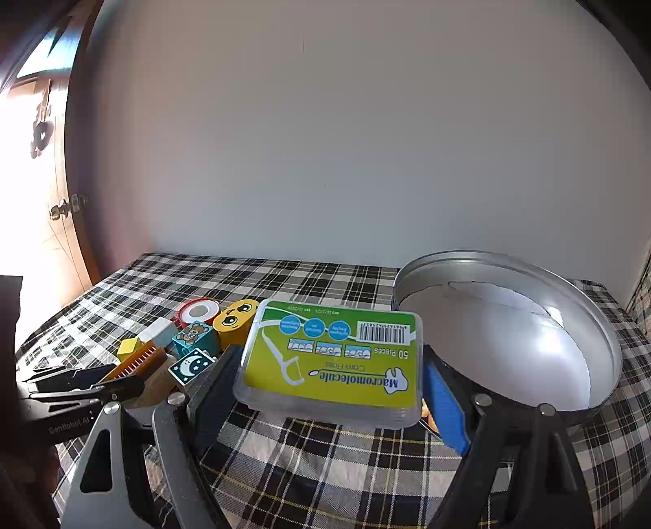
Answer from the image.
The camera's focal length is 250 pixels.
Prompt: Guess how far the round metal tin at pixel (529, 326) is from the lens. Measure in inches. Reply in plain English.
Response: The distance between the lens and the round metal tin at pixel (529, 326) is 9.1 inches.

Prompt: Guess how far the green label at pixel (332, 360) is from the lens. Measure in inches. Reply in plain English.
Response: The distance between the lens and the green label at pixel (332, 360) is 3.7 inches.

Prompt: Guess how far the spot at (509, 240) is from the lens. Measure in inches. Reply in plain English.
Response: The distance between the lens and the spot at (509, 240) is 13.2 inches.

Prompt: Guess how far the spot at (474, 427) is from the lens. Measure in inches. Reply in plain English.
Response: The distance between the lens and the spot at (474, 427) is 2.3 inches.

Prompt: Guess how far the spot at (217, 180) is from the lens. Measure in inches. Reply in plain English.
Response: The distance between the lens and the spot at (217, 180) is 15.4 inches.

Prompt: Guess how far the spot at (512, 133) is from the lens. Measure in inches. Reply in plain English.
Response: The distance between the lens and the spot at (512, 133) is 9.8 inches.

